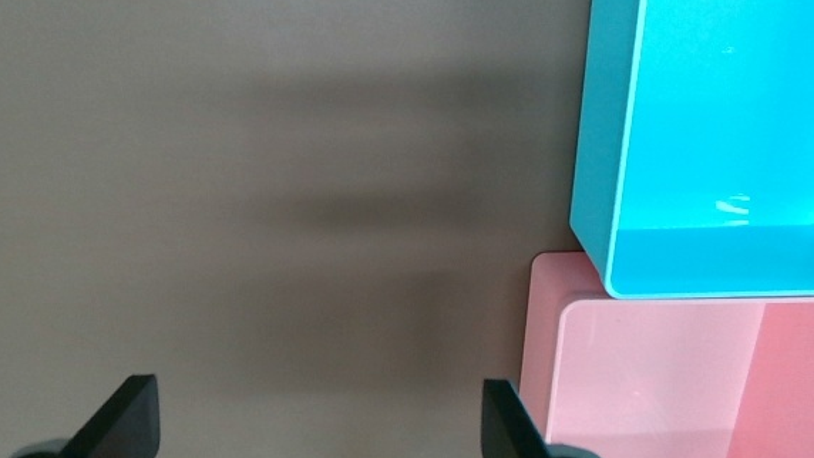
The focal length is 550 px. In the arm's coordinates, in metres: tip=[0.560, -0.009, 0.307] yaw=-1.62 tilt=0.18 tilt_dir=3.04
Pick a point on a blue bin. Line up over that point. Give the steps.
Blue bin: at (692, 206)
Where the gripper would land: (348, 154)
Gap right in the picture: about 0.297 m
Gap up in the picture: about -0.048 m
Picture right, in the arm's axes = (cos(yaw), sin(yaw)) = (cos(-1.62), sin(-1.62)) = (-0.049, -0.999)
Picture up, in the arm's axes = (-sin(yaw), cos(yaw)) = (0.999, -0.049)
Move = gap right * picture right + gap up * picture up = 0.297 * (-0.049, -0.999) + (-0.048) * (0.999, -0.049) = (-0.063, -0.294) m
Target = tip + move = (0.560, -0.009) + (-0.063, -0.294) = (0.497, -0.303) m
Distance to move = sqrt((-0.063)^2 + (-0.294)^2) = 0.301 m
Lined up to begin with (within 0.02 m)? 0.301 >= 0.02, so no
